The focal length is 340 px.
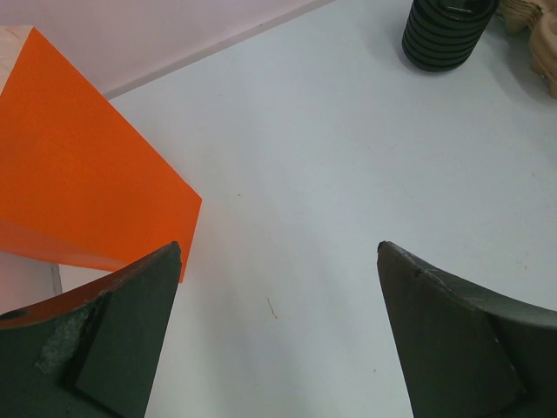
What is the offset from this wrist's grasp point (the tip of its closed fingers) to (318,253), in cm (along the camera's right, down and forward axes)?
(4.5, 3.1, 24.3)

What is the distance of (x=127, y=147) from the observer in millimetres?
285

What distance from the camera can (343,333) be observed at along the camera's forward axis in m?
0.360

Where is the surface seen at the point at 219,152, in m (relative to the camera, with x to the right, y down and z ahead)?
(-0.083, -0.079, 0.458)

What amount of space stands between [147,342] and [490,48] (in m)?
0.532

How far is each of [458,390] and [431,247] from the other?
1.038 feet

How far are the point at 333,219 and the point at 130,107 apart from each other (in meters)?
0.347

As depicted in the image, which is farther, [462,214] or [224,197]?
[224,197]

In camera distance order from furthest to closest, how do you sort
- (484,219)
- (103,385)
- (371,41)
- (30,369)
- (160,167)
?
(371,41) > (484,219) > (160,167) > (103,385) > (30,369)

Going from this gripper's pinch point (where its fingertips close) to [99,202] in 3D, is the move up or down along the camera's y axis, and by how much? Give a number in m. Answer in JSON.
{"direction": "up", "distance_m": 0.025}

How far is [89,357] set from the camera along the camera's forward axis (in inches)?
3.15

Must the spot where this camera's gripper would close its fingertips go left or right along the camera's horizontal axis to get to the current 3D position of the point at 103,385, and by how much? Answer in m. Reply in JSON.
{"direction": "left", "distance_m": 0.044}

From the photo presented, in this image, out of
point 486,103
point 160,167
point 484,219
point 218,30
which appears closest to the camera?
point 160,167

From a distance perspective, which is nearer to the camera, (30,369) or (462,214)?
(30,369)

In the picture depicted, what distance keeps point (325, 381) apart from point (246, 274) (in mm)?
141

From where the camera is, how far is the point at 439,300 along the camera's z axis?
0.091m

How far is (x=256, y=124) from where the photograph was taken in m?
0.464

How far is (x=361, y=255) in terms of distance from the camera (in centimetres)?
38.4

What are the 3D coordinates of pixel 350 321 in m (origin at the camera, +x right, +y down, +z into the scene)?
(0.074, 0.118, 0.363)

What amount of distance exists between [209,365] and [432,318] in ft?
1.082

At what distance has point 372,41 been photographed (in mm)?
480

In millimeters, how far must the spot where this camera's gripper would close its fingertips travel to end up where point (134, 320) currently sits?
65

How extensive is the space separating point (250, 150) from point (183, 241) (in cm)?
14.8

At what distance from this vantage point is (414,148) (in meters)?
0.417

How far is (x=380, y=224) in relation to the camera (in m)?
0.392

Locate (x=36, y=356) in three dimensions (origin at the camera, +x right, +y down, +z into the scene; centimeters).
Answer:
(-4.6, 2.7, 6.3)

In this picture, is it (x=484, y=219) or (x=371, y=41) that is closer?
(x=484, y=219)
